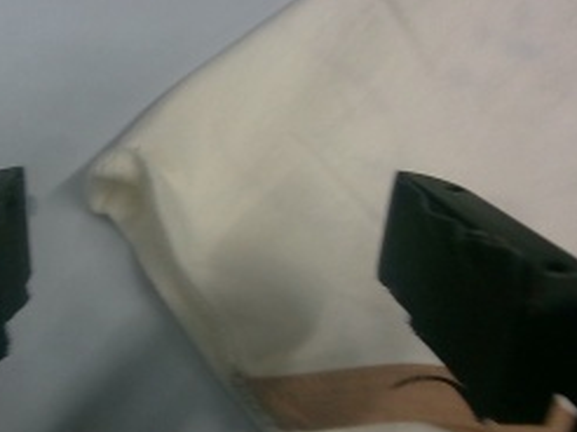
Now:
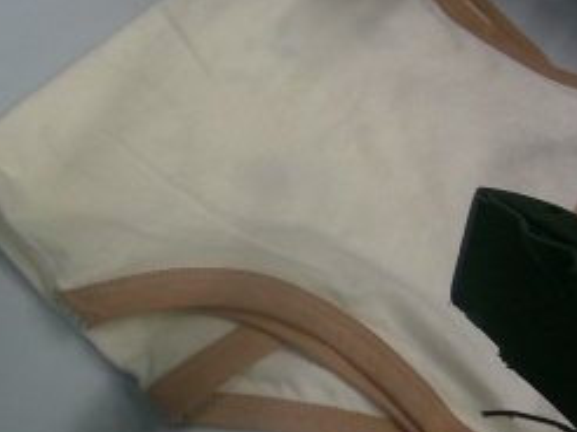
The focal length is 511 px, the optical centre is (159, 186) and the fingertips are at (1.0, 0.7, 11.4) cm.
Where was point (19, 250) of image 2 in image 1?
[190, 303]
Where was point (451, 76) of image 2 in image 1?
out of view
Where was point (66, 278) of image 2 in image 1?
[255, 359]
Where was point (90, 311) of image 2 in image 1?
[290, 415]
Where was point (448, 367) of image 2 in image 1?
out of view
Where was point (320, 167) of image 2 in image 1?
[571, 222]
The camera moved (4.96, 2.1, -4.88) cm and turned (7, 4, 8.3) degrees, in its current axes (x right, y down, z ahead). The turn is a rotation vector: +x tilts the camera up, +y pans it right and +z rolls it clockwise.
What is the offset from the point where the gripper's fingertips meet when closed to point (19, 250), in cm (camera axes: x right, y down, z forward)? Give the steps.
Same point in image 1: (190, 303)
Lens distortion: small
Without the rotation = (190, 303) rotated by (-7, -4, -8.3) degrees = (177, 367)
Shift in x = 177 − 19 = 158 px
Pixels from centre = 177 − 159 = 18 px
Depth = (focal length × move right − pixels from centre × move ahead) / shift = (511 × 4.96 − 18 × (-4.88)) / 158 = (2534.56 − (-87.84)) / 158 = 2622.4 / 158 = 16.6 cm
Right of the camera = (x − centre x) × depth / focal length = (19 − 159) × 16.6 / 511 = -4.5 cm
Down from the camera = (y − centre y) × depth / focal length = (250 − 186) × 16.6 / 511 = 2.1 cm
From the fingertips = (right, down, depth) − fingertips = (-4.5, 2.1, 16.6) − (1.0, 0.7, 11.4) = (-5.5, 1.4, 5.2) cm
Between the fingers? no
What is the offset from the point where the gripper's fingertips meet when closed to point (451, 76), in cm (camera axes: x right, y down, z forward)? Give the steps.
Same point in image 1: out of view, so can't triangulate
Depth ≈ 24.3 cm
Right of the camera = (x − centre x) × depth / focal length = (451 − 159) × 24.3 / 511 = 13.9 cm
Down from the camera = (y − centre y) × depth / focal length = (76 − 186) × 24.3 / 511 = -5.2 cm
From the fingertips = (right, down, depth) − fingertips = (13.9, -5.2, 24.3) − (1.0, 0.7, 11.4) = (12.9, -5.9, 12.9) cm
Between the fingers? no
